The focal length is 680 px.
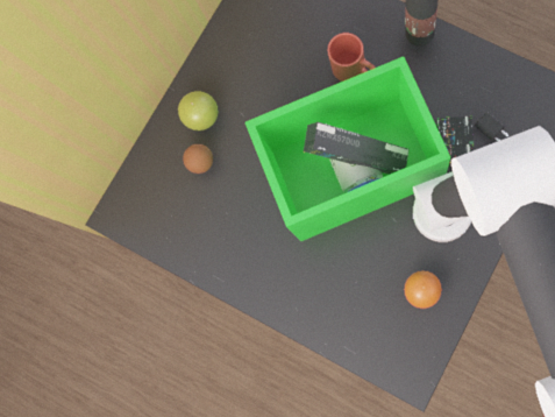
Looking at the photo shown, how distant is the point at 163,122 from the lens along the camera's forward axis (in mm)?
1412

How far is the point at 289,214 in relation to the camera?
115.5 centimetres

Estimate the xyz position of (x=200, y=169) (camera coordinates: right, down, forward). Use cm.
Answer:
(-14.5, -7.5, 133.7)

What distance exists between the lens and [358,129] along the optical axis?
133.5 centimetres

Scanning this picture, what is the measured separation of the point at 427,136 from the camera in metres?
1.184

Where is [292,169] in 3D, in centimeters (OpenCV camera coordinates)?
(3.0, -7.7, 134.3)

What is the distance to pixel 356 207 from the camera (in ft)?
4.003

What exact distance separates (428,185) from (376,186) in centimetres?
8.9

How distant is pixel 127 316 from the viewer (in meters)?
2.163

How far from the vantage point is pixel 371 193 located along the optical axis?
1.159 m

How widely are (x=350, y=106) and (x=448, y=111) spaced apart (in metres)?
0.203

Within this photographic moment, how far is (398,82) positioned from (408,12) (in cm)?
13.1

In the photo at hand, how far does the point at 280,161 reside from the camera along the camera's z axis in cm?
135.1

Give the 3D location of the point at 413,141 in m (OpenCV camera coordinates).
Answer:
(0.266, -0.131, 1.311)

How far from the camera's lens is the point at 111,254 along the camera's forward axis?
2211 mm
